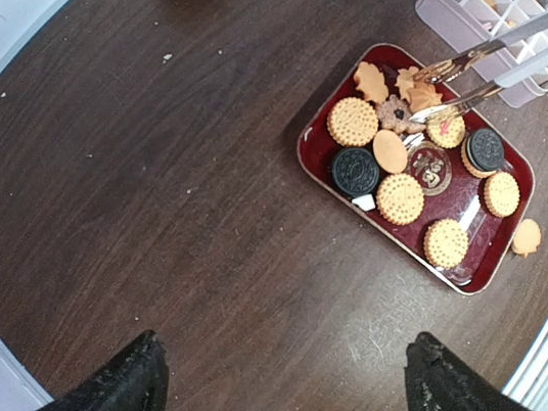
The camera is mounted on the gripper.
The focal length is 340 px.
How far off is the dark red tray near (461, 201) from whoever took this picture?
About 0.321 meters
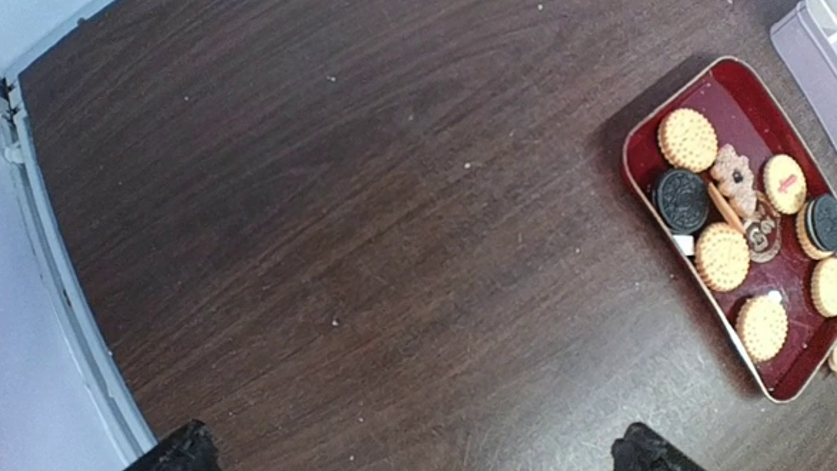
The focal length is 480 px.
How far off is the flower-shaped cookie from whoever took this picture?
About 0.301 meters
